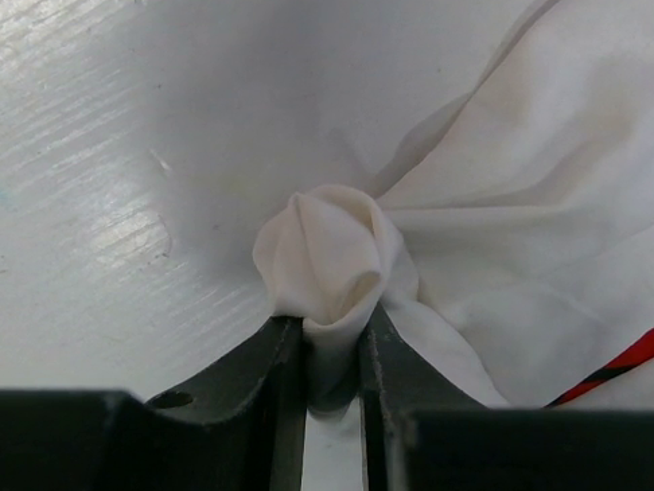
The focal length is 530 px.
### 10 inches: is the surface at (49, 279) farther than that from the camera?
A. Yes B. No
B

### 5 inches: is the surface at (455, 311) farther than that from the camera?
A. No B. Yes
B

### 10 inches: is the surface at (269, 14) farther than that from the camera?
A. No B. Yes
A

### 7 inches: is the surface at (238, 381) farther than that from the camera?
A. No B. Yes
A

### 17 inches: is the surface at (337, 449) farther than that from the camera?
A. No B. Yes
A

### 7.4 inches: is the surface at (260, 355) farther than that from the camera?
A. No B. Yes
A

